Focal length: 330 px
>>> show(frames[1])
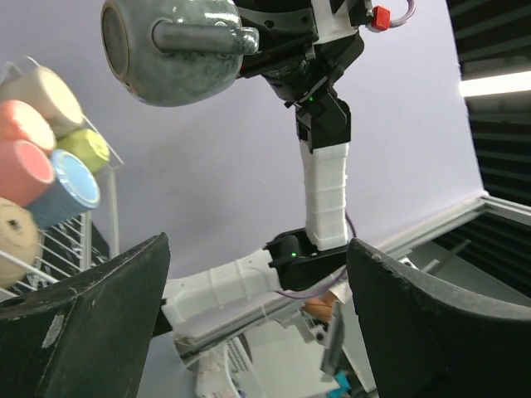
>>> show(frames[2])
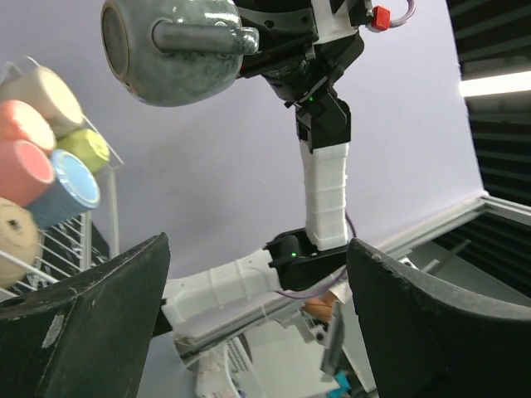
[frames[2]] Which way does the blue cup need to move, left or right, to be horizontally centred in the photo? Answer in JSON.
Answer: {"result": "right"}
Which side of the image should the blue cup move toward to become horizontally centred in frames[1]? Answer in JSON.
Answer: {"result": "right"}
